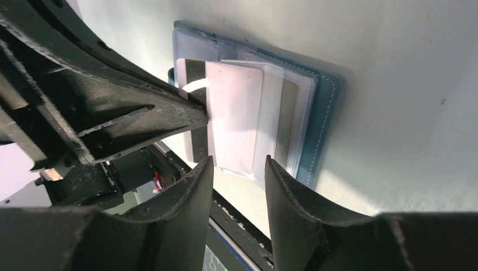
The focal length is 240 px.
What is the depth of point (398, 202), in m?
0.116
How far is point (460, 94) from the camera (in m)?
0.084
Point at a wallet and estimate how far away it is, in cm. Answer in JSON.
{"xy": [269, 97], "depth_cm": 14.4}
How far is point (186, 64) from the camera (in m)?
0.151
